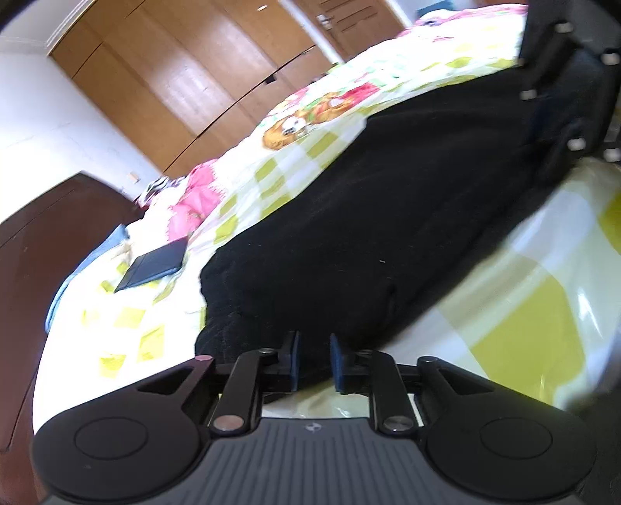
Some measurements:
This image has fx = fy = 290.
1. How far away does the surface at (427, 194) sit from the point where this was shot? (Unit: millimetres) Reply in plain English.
The depth is 189 millimeters.
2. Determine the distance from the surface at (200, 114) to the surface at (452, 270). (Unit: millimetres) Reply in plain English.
About 2249 millimeters apart.
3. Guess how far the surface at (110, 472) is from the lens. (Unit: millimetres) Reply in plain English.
Depth: 35 millimeters.
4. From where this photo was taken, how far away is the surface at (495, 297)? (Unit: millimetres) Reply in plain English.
Roughly 126 millimeters from the viewpoint.
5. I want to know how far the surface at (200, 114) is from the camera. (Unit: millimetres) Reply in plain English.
Around 1840 millimeters.
